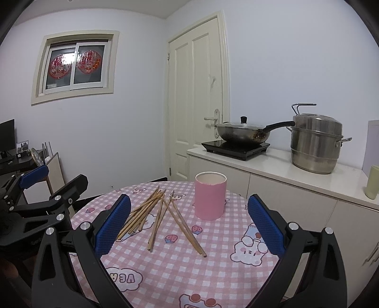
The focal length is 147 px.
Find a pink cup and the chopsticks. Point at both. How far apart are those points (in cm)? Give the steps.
Pink cup: at (210, 198), depth ≈ 33.6 cm
Chopsticks: at (161, 218), depth ≈ 35.8 cm
Difference in the image plane ≈ 14.0 cm
Depth difference = 35.8 - 33.6 = 2.2 cm
Total distance = sqrt(difference in the image plane^2 + depth difference^2) = sqrt(14.0^2 + 2.2^2) = 14.2 cm
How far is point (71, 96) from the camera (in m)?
1.09
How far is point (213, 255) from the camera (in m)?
0.24
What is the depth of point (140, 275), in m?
0.18
